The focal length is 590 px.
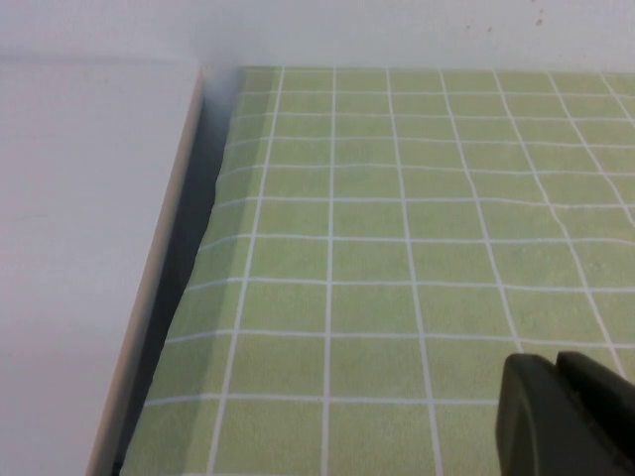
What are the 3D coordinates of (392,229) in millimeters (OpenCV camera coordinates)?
(48, -7, 390)

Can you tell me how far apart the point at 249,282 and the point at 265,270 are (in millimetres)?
14

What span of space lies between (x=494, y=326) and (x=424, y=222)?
9.7 centimetres

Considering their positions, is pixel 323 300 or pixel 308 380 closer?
pixel 308 380

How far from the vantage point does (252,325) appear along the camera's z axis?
12.72 inches

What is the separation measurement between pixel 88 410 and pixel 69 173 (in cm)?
22.5

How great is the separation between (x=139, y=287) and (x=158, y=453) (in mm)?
119

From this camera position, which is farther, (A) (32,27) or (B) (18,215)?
(A) (32,27)

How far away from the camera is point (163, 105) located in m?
0.54

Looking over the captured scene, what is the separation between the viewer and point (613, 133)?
1.597ft

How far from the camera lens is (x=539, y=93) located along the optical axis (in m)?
0.55

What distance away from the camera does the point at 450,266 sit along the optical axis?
362 mm

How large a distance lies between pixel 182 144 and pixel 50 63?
222mm

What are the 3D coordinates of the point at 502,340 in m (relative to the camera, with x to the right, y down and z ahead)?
(0.097, 0.053, 0.315)

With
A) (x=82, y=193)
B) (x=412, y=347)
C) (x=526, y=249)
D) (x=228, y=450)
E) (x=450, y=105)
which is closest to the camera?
(x=228, y=450)

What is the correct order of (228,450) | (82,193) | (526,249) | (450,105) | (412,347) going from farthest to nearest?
(450,105) > (82,193) > (526,249) > (412,347) > (228,450)

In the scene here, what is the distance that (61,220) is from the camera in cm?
40.6

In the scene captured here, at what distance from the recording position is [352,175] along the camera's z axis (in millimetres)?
442

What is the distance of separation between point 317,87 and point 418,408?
14.19 inches

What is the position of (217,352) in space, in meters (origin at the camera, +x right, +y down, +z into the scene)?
(-0.052, 0.058, 0.308)

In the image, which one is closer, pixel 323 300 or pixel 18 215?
pixel 323 300

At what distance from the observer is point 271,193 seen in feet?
1.39

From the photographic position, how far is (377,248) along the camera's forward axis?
1.229 feet
